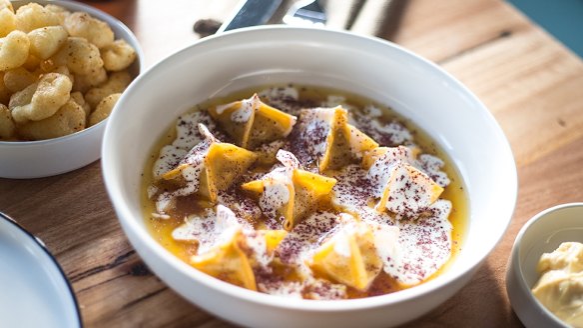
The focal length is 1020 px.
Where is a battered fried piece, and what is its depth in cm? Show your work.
Location: (55, 123)
Edges: (20, 135), (84, 113)
Size in the image = √((84 - 20)² + (135 - 113)²) = 68 px
Actual size ≈ 3.5 cm
Depth = focal length × actual size / size in the image = 1020 × 3.5 / 68 = 52.5 cm
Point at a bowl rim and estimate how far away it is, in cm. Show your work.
Location: (285, 301)
Edges: (108, 193), (515, 196)
Size in the image = √((515 - 108)² + (196 - 193)²) = 407 px
Actual size ≈ 17.9 cm
Depth = focal length × actual size / size in the image = 1020 × 17.9 / 407 = 44.9 cm
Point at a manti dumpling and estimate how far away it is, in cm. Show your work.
Location: (228, 245)
Edges: (178, 227), (271, 260)
Size in the image = √((271 - 178)² + (260 - 227)²) = 99 px
Actual size ≈ 4.7 cm
Depth = focal length × actual size / size in the image = 1020 × 4.7 / 99 = 48.4 cm
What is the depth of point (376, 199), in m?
0.545
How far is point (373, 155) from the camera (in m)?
0.560
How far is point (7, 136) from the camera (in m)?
0.538
